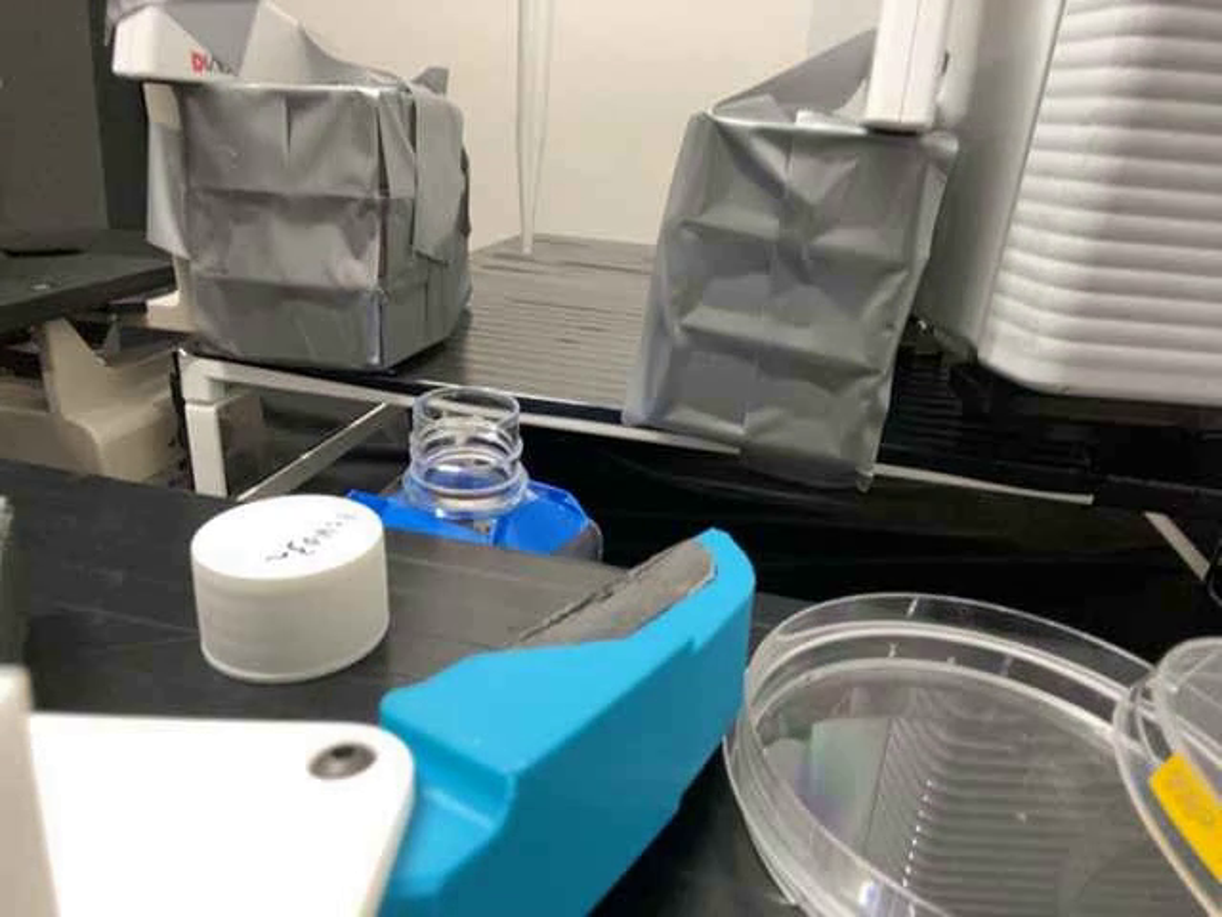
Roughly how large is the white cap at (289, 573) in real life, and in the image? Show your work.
True span ≈ 4.1 cm
Endpoints: (282, 498), (301, 681)
Apparent span = √((301 − 282)² + (681 − 498)²) = 184 px
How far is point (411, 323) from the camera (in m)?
0.371
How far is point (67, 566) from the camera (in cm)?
20.3
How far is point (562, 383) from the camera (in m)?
0.373
